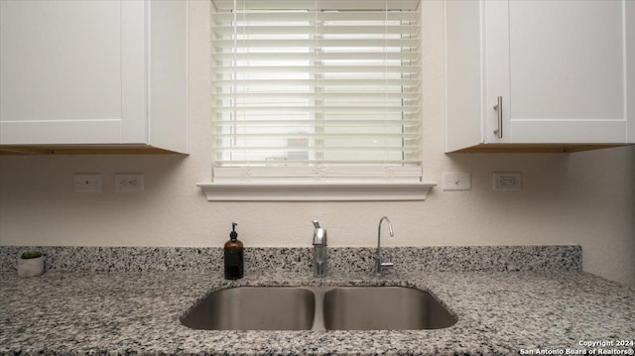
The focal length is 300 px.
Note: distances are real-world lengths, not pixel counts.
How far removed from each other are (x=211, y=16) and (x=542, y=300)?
1749mm

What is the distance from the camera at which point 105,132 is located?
1051 millimetres

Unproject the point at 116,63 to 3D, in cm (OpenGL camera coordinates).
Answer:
(-69, 39, -105)

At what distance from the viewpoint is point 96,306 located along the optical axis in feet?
3.19

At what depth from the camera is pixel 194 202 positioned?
4.60ft

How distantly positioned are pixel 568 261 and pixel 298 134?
1.35 m

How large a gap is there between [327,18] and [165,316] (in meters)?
1.37

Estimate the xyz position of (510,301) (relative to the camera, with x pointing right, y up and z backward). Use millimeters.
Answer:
(640, -411, -1009)

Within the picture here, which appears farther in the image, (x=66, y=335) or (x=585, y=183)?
(x=585, y=183)

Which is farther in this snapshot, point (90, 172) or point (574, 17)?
point (90, 172)

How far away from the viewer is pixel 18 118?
106 cm

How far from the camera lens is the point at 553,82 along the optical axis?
1.06 meters

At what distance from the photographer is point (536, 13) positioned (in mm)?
1062

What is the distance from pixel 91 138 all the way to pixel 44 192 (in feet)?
2.11

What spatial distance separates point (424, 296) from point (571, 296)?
0.49 metres

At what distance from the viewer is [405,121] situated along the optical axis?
1.42 meters

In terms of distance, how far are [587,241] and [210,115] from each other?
6.02 ft

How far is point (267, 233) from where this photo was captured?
1404 millimetres

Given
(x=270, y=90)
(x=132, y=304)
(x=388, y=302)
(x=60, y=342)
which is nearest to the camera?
(x=60, y=342)

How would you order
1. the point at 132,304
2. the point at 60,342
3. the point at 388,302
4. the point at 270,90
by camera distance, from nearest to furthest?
1. the point at 60,342
2. the point at 132,304
3. the point at 388,302
4. the point at 270,90

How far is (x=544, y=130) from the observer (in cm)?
106

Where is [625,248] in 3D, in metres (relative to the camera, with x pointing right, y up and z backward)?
(1.43, -0.33, -1.41)

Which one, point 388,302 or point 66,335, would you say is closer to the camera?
point 66,335
